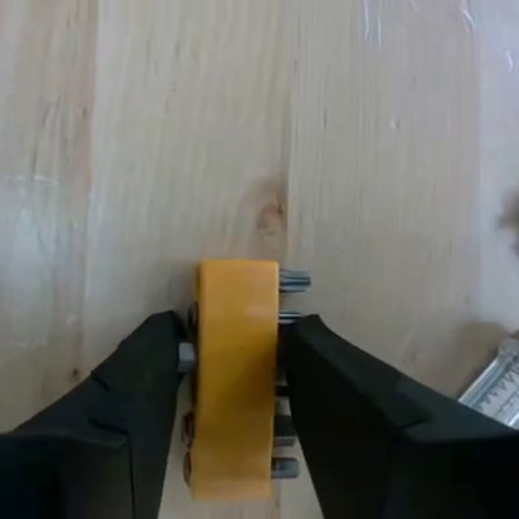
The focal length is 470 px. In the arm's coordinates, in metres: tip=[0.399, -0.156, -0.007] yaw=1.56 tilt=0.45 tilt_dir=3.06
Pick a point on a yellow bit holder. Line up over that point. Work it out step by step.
Yellow bit holder: at (237, 361)
Spot straight below the gripper: (242, 335)
Gap right in the image ≈ -0.003 m
Gap up in the image ≈ -0.005 m
Image right, in the arm's axes = (cos(yaw), sin(yaw)) = (cos(1.56), sin(1.56)) = (0.011, 1.000)
Image up, in the arm's axes = (-sin(yaw), cos(yaw)) = (-1.000, 0.011)
Move = gap right · image right + gap up · image up = -0.003 · (0.011, 1.000) + (-0.005) · (-1.000, 0.011) = (0.005, -0.003) m
Goal = tip + move = (0.399, -0.156) + (0.005, -0.003) = (0.404, -0.159) m
Distance to move = √(0.005² + (-0.003)²) = 0.006 m
Lined up already (within 0.02 m)? 0.006 < 0.02, so yes
